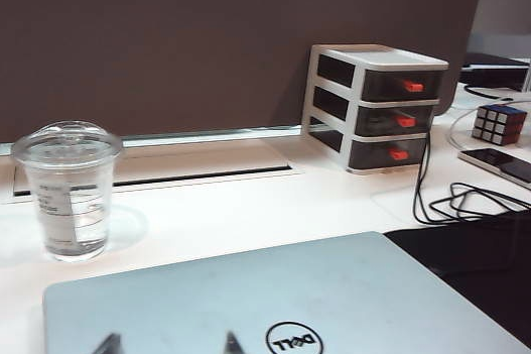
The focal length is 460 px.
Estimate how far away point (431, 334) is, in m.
0.335
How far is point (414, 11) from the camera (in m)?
0.766
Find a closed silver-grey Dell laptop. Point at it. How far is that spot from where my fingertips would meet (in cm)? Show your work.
Where the fingertips would meet: pixel (172, 351), depth ≈ 9.5 cm
Closed silver-grey Dell laptop: pixel (309, 319), depth ≈ 34.0 cm
Forward = object depth − fingertip depth = 34.0 − 9.5 = 24.5 cm
Right of the fingertips ≈ 7.8 cm
Down from the fingertips ≈ 7.5 cm
Total distance = √(forward² + right² + down²) = √(24.5² + 7.8² + 7.5²) = 26.8 cm
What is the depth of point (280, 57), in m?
0.717
